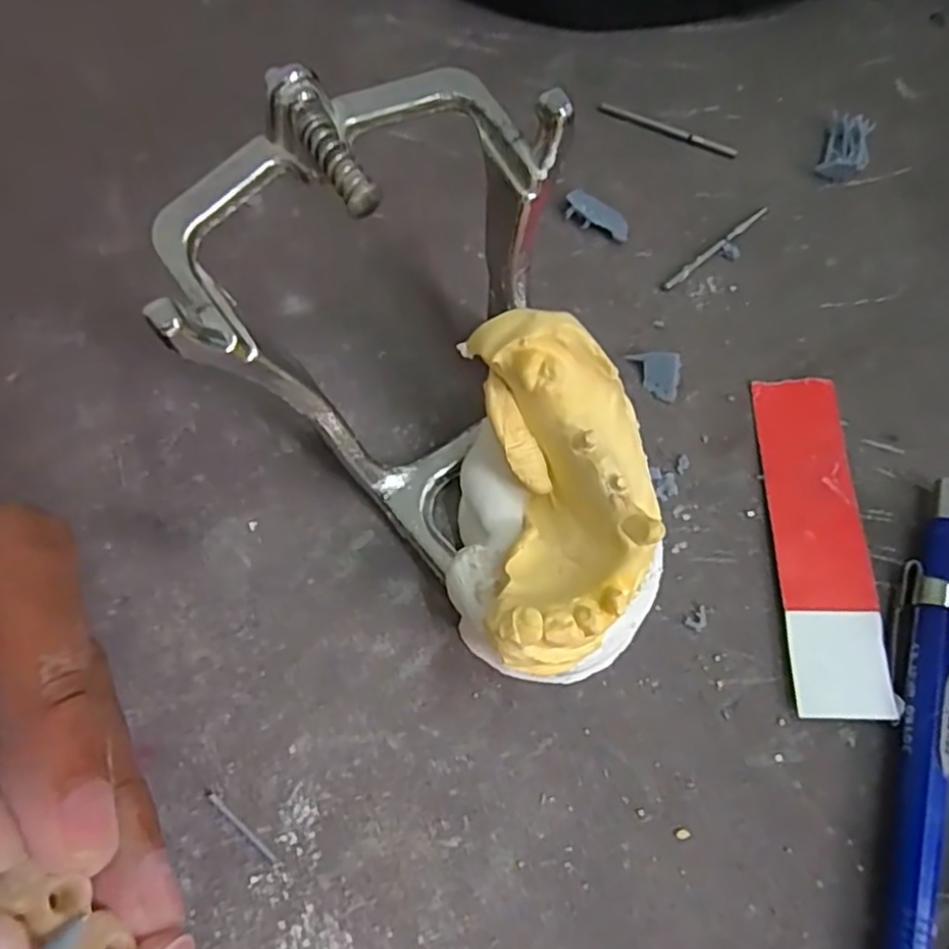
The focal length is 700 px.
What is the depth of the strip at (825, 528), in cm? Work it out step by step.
Endpoints: (797, 378), (849, 719)
Physical size ≈ 8.3 cm
Apparent size = √((849 - 797)² + (719 - 378)²) = 345 px
Depth = focal length · physical size / apparent size = 700 · 8.3 / 345 = 16.8 cm
